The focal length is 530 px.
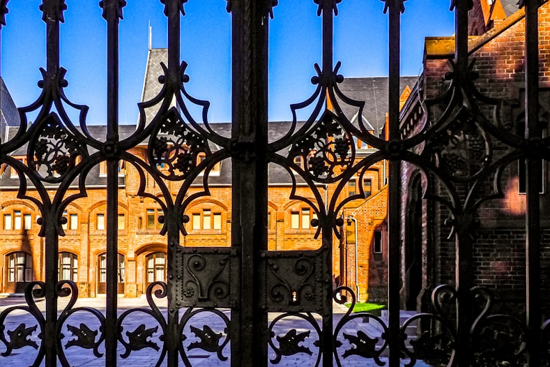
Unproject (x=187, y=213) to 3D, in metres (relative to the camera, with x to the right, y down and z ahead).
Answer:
(-4.74, 1.60, 28.60)

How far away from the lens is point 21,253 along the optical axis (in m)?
29.8

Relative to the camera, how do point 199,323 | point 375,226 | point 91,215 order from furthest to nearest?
point 91,215
point 375,226
point 199,323

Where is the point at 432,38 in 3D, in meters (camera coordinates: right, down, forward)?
(2.12, -1.95, 7.21)

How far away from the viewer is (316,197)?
260 centimetres

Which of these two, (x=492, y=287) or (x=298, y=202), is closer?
(x=492, y=287)

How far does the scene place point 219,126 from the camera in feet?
99.6

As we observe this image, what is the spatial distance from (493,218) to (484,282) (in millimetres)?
1041

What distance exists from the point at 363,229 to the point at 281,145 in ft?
72.5

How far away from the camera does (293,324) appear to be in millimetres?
15154

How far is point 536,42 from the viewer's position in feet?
8.43

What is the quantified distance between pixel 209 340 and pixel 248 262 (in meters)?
0.44

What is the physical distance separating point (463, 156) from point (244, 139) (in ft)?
3.81

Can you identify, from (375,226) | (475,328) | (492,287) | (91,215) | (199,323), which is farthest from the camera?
(91,215)

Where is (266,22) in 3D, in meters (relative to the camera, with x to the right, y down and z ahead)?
(-0.04, -0.82, 2.74)

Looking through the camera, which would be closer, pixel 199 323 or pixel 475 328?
pixel 475 328

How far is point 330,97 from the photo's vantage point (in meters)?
2.59

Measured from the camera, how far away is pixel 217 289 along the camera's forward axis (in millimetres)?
2674

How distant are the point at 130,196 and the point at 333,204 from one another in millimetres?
28447

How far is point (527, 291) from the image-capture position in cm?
264

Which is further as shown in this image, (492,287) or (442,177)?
(492,287)

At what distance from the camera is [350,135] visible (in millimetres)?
2631

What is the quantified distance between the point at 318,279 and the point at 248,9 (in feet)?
4.57
